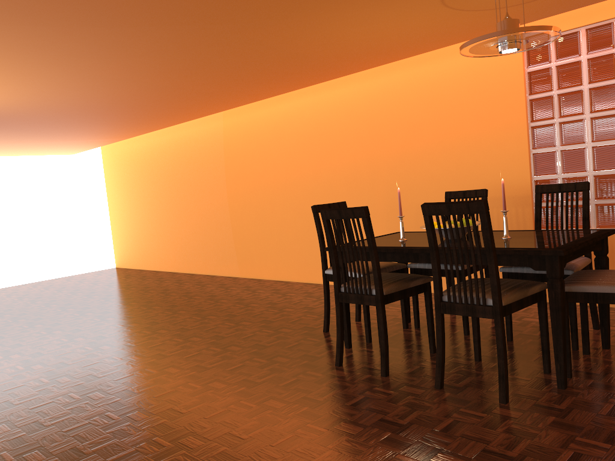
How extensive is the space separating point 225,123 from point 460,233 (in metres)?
3.67

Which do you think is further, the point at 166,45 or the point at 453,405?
the point at 166,45

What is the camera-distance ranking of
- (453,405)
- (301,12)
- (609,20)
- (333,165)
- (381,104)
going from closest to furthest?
(453,405) → (301,12) → (609,20) → (381,104) → (333,165)

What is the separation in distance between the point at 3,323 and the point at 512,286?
4.26 m

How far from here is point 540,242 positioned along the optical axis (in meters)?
2.32

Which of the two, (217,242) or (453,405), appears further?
(217,242)

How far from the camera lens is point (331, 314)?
3.80 metres

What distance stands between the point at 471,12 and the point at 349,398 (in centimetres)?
199

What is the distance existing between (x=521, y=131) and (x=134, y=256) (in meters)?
5.71

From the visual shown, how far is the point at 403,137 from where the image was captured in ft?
13.7

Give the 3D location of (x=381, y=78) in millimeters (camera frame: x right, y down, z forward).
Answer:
(589, -1219, 4263)

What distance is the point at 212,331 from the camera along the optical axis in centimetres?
363

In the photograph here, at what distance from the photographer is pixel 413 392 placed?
2.27m

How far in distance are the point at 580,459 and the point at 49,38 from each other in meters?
2.72

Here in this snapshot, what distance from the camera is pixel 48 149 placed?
6759 mm

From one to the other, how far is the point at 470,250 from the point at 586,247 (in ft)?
1.72

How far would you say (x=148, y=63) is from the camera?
309cm

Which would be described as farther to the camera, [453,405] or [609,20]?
[609,20]

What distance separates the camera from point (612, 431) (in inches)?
70.1

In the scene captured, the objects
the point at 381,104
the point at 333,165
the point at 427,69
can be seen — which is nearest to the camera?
the point at 427,69

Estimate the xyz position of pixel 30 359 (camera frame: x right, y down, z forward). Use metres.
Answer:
(-1.76, 0.82, 3.38)

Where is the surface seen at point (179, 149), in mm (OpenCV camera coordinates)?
(-1542, -976, 6437)

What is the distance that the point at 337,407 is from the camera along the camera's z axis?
2187mm
